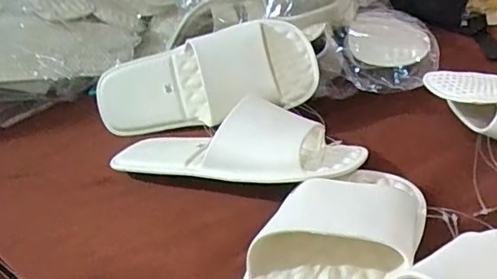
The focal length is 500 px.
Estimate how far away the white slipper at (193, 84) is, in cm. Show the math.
Edge pixels: (97, 104), (314, 55)
True span across the view ≈ 23.7 cm
Apparent span = √((314 − 97)² + (104 − 55)²) = 222 px
Distance from the camera = focal length × true span ÷ apparent span = 500 × 23.7 ÷ 222 = 53.4 cm
